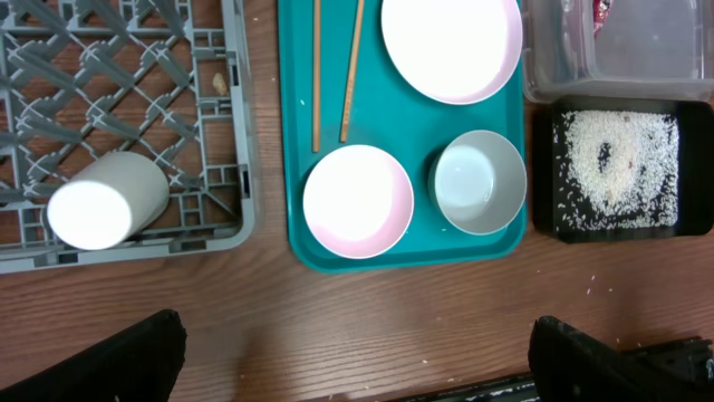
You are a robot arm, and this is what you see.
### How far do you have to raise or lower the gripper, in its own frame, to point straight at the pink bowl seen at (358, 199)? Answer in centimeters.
The TCP, moving up or down in the end effector's frame to center on the pink bowl seen at (358, 199), needs to go 10.7cm down.

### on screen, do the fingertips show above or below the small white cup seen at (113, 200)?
The fingertips appear below the small white cup seen at (113, 200) in the shot.

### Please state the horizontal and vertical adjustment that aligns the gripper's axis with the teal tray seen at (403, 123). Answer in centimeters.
The sideways and vertical offset from the gripper's axis to the teal tray seen at (403, 123) is 5.4cm to the right and 3.6cm down.

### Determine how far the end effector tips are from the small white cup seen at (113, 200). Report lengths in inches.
About 10.1in.

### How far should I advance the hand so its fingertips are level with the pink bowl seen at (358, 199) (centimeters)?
Roughly 30.1cm.

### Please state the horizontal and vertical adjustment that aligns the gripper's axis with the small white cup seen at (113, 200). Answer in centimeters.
The gripper should go 18.5cm to the left and 4.6cm down.

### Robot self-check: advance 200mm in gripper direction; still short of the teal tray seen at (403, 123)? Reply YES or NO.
YES

